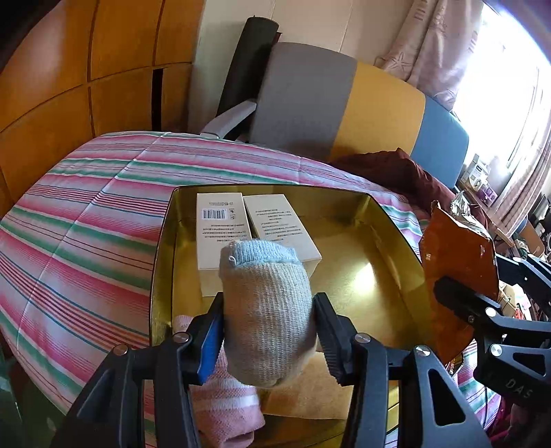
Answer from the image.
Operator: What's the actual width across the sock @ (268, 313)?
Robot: 1.7 in.
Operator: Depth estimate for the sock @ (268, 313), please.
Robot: 3.7 in.
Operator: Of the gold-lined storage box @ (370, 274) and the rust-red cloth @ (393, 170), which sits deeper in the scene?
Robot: The rust-red cloth.
